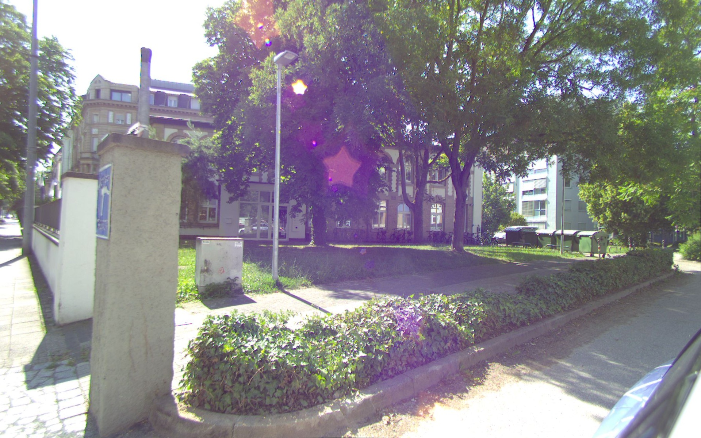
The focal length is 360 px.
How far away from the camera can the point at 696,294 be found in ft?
29.4

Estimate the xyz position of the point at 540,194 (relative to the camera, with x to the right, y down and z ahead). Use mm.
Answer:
(28540, -2890, 53015)

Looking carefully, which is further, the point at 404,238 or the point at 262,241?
the point at 404,238

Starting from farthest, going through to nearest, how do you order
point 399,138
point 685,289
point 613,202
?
point 613,202, point 685,289, point 399,138

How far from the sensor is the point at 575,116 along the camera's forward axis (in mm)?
8858

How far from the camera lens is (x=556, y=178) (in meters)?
50.7

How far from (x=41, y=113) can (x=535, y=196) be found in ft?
186

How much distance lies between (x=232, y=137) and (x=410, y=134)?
1348 cm

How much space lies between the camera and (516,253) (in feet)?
56.0

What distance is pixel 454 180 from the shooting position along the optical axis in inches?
567

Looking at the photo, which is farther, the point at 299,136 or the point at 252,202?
the point at 252,202

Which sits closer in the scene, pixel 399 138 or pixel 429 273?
pixel 399 138

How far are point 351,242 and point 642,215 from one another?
94.1 feet

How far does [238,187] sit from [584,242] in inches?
837

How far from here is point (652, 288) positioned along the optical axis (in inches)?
370

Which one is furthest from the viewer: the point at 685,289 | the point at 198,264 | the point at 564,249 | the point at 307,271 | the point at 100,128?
the point at 100,128

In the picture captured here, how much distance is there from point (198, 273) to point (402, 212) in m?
24.0

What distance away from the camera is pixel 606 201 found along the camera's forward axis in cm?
3495

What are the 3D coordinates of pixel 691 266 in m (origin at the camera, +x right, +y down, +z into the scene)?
(15.80, 2.29, 16.57)

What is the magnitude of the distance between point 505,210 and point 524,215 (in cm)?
1015

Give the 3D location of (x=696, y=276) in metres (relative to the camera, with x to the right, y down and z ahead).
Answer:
(12.42, 2.10, 12.83)

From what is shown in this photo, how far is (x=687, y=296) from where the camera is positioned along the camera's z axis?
855 cm

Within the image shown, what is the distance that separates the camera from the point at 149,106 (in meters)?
2.77
